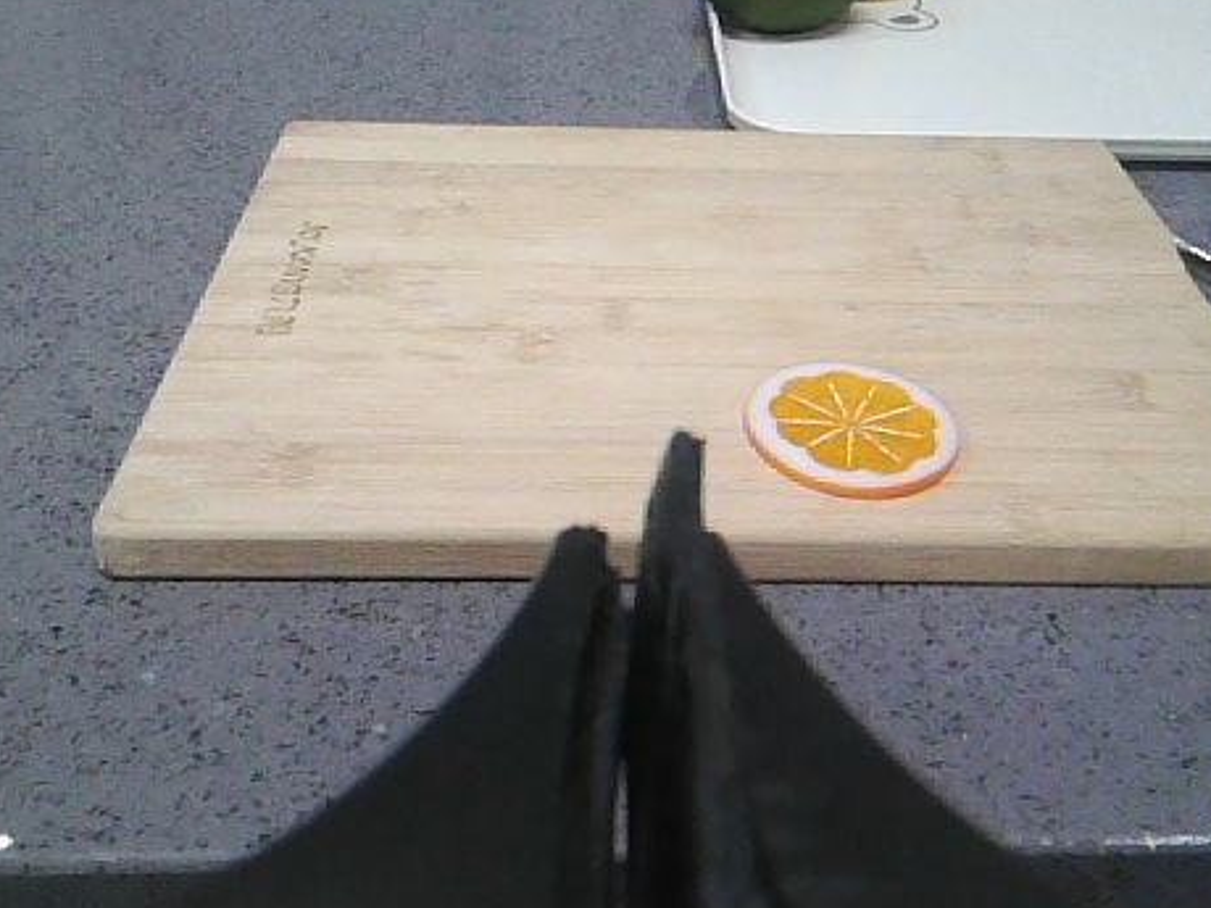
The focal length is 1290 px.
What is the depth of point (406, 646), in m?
0.308
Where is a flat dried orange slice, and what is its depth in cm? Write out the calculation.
Location: (854, 427)
Edge pixels: (743, 415), (959, 446)
Size in pixels = √((959 - 743)² + (446 - 415)²) = 218 px
True size ≈ 5.9 cm
Distance = focal length · true size / size in pixels = 1290 · 5.9 / 218 = 34.9 cm
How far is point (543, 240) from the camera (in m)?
0.439
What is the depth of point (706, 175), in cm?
48.5
